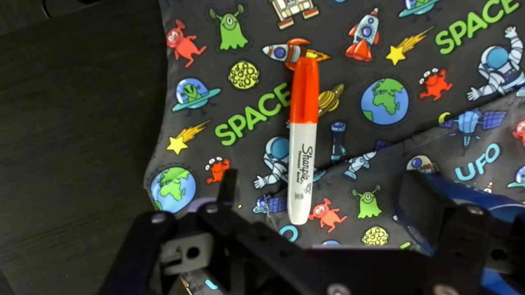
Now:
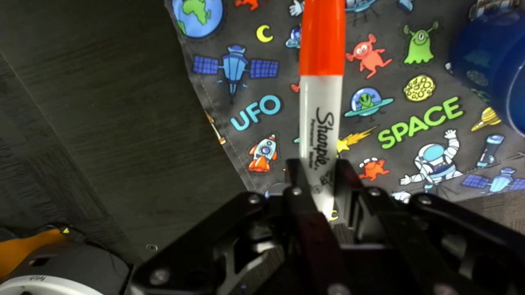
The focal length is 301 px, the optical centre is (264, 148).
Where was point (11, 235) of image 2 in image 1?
out of view
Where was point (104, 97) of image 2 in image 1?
[79, 268]
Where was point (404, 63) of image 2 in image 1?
[358, 218]
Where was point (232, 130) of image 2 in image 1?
[207, 289]
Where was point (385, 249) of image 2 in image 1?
on the gripper
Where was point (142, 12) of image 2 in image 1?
[123, 193]
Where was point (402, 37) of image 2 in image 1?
[352, 199]
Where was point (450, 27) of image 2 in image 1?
[390, 189]
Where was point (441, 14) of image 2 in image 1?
[380, 180]
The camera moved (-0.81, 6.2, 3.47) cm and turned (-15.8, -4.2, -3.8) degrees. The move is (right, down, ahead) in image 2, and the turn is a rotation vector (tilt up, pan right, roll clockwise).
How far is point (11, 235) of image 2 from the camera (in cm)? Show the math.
In image 1: out of view, so can't triangulate
Estimated depth ~ 145.2 cm
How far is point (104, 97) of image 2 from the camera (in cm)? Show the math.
In image 1: (79, 268)
Lens distortion: small
Without the rotation = (79, 268) rotated by (15.8, 4.2, 3.8) degrees = (114, 166)
Disparity in y = 166 - 97 = 69 px
Pixels from centre = 166 - 148 = 18 px
Depth = (focal length * move down - pixels from centre * move ahead) / disparity = (301 * 6.2 - 18 * 3.47) / 69 = (1866.2 - 62.46) / 69 = 1803.74 / 69 = 26.1 cm
